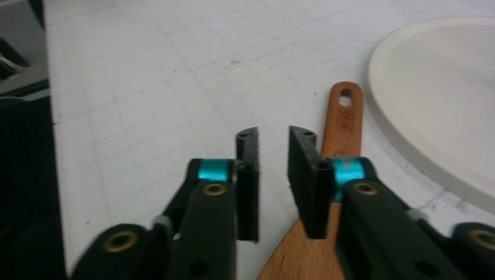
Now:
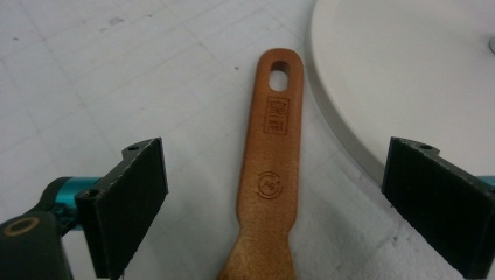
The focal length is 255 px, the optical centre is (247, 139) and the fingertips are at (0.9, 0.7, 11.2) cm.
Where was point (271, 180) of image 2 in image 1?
[342, 155]
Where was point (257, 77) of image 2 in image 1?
[330, 98]
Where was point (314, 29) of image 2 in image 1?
[371, 71]
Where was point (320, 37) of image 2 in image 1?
[375, 76]
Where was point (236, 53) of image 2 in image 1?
[315, 84]
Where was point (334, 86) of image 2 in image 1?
[386, 105]
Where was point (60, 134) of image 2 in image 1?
[202, 123]
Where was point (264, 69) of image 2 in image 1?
[335, 93]
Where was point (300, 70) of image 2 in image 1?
[361, 95]
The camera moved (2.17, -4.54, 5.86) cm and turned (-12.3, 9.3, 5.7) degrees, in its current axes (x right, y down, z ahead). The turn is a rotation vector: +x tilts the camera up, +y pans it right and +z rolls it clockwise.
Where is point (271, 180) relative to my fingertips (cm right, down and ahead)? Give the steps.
Same point in image 1: (342, 155)
Lens distortion: small
With the camera's turn undone = (342, 155) rotated by (12.3, -9.3, -5.7) degrees = (296, 93)
Shift in y = 93 - 180 = -87 px
Pixels from centre = 93 - 139 = -46 px
Depth = (focal length · move down - pixels from centre · move ahead) / shift = (255 · (-4.54) - (-46) · 5.86) / (-87) = (-1157.7 - (-269.56)) / (-87) = -888.14 / (-87) = 10.2 cm
Right of the camera = (x - centre x) · depth / focal length = (271 - 247) · 10.2 / 255 = 1.0 cm
Down from the camera = (y - centre y) · depth / focal length = (180 - 139) · 10.2 / 255 = 1.6 cm
From the fingertips = (right, down, depth) - fingertips = (1.0, 1.6, 10.2) - (0.9, 0.7, 11.2) = (0.1, 0.9, -1.0) cm
Between the fingers? yes
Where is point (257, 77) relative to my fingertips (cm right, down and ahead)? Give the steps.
Same point in image 1: (330, 98)
Lens distortion: small
With the camera's turn undone = (330, 98) rotated by (12.3, -9.3, -5.7) degrees = (282, 35)
Shift in y = 35 - 77 = -42 px
Pixels from centre = 35 - 139 = -104 px
Depth = (focal length · move down - pixels from centre · move ahead) / shift = (255 · (-4.54) - (-104) · 5.86) / (-42) = (-1157.7 - (-609.44)) / (-42) = -548.26 / (-42) = 13.1 cm
Right of the camera = (x - centre x) · depth / focal length = (257 - 247) · 13.1 / 255 = 0.5 cm
Down from the camera = (y - centre y) · depth / focal length = (77 - 139) · 13.1 / 255 = -3.2 cm
From the fingertips = (right, down, depth) - fingertips = (0.5, -3.2, 13.1) - (0.9, 0.7, 11.2) = (-0.4, -3.9, 1.9) cm
Between the fingers? no
